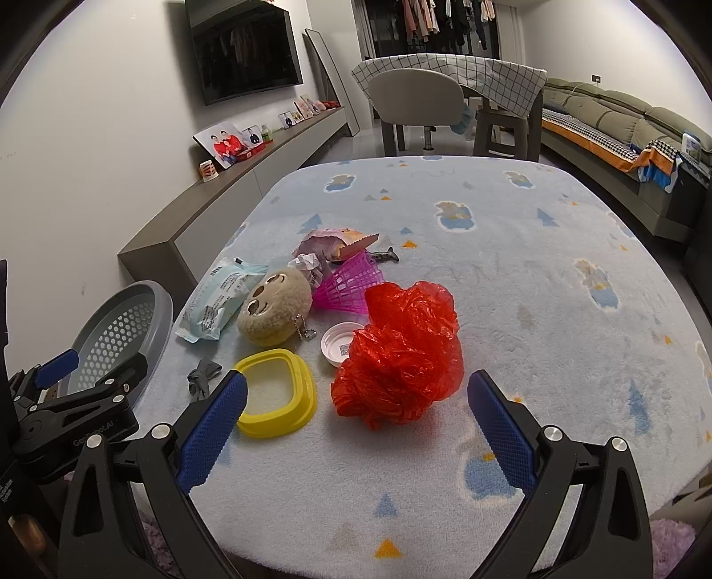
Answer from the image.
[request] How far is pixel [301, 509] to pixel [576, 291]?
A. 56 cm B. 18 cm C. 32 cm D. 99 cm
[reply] C
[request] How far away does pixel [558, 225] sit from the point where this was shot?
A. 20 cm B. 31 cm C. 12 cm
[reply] B
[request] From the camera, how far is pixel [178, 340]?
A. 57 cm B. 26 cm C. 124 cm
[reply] B
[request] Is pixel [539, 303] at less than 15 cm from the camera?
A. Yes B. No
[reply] B
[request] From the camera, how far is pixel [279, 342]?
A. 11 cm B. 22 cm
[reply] B
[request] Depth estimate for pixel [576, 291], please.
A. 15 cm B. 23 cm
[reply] B
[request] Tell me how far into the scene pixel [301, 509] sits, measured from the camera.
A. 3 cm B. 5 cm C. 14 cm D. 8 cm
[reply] C
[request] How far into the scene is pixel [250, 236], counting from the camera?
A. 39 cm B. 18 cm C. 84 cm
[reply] A
